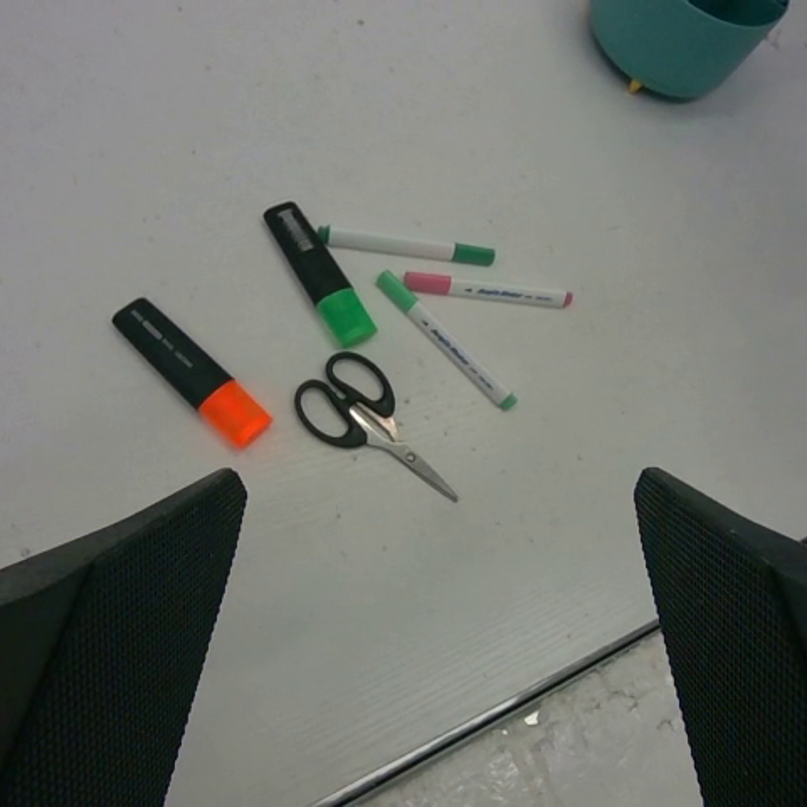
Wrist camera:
If we want the orange highlighter at <194, 374> and the black-handled scissors less likely to touch, which way should the black-handled scissors be nudged sideways in the picture, right or left?
right

Suppose the orange highlighter at <194, 374> gets towed away from the black-handled scissors. Which side of the orange highlighter at <194, 374> is at the front, left or right?
left

If the picture were flipped upside down, would the black-handled scissors be above the green highlighter at <316, 269>?
yes

